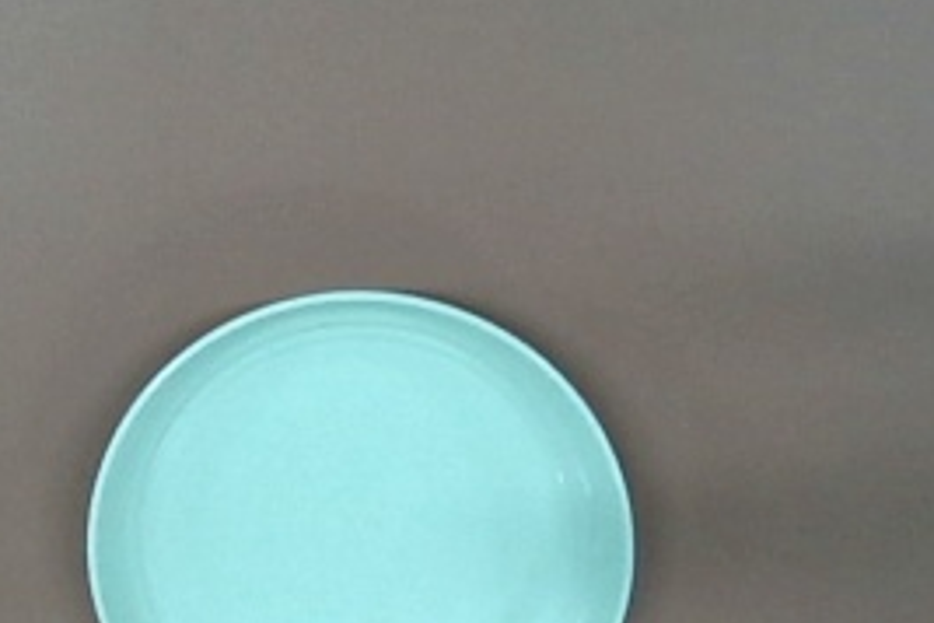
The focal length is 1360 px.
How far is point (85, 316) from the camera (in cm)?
49.8
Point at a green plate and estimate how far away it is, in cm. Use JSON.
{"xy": [362, 540], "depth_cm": 51.4}
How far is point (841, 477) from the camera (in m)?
0.504
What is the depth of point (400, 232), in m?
0.486
